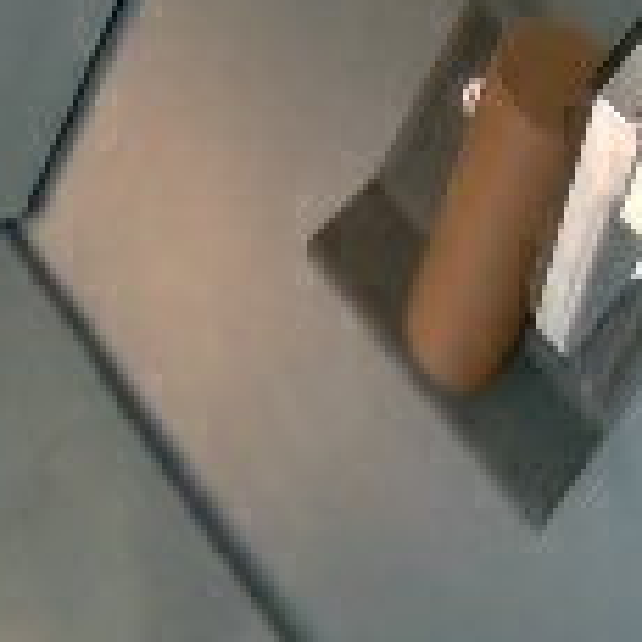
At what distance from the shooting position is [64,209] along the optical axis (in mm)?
454

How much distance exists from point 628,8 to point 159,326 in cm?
24.0

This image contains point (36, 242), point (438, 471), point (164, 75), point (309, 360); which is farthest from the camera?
point (36, 242)

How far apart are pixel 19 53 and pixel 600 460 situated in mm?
305

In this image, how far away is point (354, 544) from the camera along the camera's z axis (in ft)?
1.264

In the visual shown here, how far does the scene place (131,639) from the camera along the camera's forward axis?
39.1 cm

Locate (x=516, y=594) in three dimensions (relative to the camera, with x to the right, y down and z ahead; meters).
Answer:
(0.078, 0.081, 0.352)

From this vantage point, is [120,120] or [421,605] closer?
[421,605]

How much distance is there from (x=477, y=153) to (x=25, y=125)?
26.8 centimetres

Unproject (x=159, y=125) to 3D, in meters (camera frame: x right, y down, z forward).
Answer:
(-0.079, -0.072, 0.422)

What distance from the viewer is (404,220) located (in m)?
0.356

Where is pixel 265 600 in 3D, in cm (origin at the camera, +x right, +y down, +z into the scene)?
(-2.6, 9.6, 40.9)

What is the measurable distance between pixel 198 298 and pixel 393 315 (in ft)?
0.390

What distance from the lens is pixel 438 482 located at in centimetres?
36.5

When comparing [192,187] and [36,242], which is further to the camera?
[36,242]

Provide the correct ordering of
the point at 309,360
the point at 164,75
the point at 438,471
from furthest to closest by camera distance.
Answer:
1. the point at 164,75
2. the point at 309,360
3. the point at 438,471

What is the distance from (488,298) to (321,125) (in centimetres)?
12.4

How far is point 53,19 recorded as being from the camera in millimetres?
420

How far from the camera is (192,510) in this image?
0.417m

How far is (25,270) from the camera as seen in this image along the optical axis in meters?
0.458

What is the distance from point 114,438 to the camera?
426mm

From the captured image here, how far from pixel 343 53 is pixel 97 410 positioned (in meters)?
0.178
